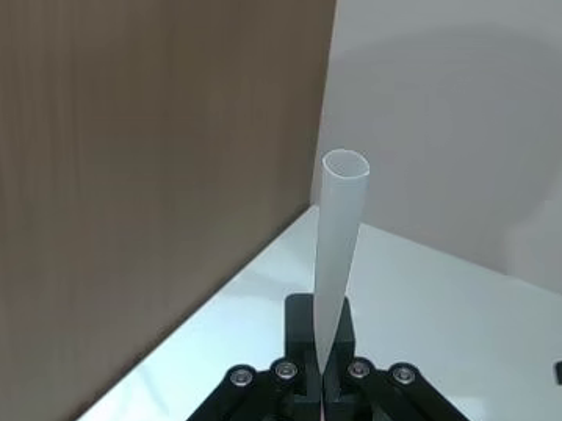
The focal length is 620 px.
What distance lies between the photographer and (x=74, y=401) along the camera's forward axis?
475 millimetres

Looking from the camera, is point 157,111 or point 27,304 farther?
point 157,111

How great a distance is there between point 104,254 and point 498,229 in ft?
1.445

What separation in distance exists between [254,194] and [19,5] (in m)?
0.356

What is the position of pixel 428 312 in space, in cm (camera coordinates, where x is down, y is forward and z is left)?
(10.4, 63.5, -15.1)

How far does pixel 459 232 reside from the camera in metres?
0.709

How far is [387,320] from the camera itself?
2.021ft

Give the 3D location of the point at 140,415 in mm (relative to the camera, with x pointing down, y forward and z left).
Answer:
(156, 480, 107)

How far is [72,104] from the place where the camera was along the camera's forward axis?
0.361m

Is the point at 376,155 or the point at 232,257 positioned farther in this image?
the point at 376,155

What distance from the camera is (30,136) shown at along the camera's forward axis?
341mm

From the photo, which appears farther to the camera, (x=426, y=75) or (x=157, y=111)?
(x=426, y=75)

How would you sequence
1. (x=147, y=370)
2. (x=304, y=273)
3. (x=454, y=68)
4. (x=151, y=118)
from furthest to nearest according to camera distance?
(x=304, y=273)
(x=454, y=68)
(x=147, y=370)
(x=151, y=118)

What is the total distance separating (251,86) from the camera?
545 millimetres

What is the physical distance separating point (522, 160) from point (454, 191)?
0.083 m

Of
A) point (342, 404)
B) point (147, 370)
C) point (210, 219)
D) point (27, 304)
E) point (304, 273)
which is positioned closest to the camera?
point (342, 404)

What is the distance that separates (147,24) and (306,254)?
1.209ft

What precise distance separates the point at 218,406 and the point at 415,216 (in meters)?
0.609

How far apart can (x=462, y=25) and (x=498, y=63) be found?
5.2 cm

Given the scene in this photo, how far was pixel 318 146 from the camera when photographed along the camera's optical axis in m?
0.744

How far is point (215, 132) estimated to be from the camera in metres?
0.520

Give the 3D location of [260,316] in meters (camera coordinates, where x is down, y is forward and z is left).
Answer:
(0.102, 0.600, 0.019)

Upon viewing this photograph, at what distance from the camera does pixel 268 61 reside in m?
0.559
